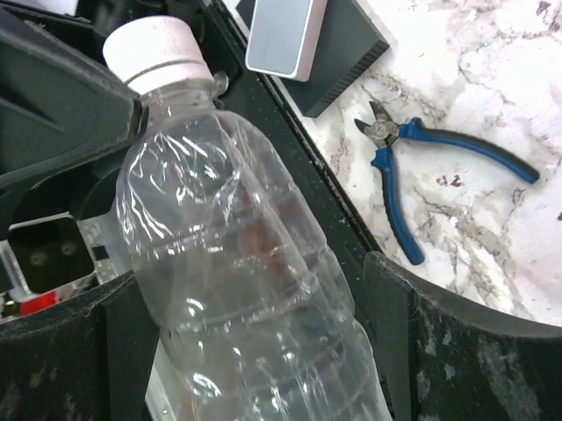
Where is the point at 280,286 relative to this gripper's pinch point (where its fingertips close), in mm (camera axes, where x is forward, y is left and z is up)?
(-53, -5, -1)

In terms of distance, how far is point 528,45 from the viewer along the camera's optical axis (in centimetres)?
25.1

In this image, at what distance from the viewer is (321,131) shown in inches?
14.42

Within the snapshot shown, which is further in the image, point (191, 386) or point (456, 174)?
point (456, 174)

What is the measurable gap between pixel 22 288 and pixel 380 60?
326 millimetres

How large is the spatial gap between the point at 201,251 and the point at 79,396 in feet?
0.137

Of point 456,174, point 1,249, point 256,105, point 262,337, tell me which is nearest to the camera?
point 262,337

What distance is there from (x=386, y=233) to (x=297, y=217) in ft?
0.819

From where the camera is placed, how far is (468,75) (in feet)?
0.909

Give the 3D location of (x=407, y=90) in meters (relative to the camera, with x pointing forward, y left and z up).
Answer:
(0.308, -0.111, 0.110)

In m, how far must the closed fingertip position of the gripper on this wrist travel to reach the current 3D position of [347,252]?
0.229

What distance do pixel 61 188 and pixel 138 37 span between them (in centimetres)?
11.4

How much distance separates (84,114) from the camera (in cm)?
10.4

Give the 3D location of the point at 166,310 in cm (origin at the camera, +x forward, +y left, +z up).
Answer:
(9.7, 3.3, -2.8)

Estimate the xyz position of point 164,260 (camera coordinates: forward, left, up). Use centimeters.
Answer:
(9.4, 3.3, -1.3)

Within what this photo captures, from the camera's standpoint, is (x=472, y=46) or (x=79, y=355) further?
(x=472, y=46)

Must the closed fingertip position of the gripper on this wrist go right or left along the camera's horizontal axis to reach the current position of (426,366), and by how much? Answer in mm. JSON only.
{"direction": "right", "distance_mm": 39}

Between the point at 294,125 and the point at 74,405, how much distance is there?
0.349m

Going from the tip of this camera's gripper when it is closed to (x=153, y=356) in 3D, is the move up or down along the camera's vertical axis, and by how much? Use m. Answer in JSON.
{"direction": "down", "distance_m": 0.029}

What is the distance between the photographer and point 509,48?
10.17 inches

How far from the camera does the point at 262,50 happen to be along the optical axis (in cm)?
34.3

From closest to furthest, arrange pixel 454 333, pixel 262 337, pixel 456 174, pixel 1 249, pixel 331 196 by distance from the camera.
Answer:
pixel 454 333, pixel 262 337, pixel 1 249, pixel 456 174, pixel 331 196

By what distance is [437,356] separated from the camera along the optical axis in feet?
0.241

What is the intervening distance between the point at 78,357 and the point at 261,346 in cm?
4.4

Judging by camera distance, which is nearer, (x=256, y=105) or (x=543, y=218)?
(x=543, y=218)

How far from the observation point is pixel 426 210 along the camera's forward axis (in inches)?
12.27

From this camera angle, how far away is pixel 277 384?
0.094 metres
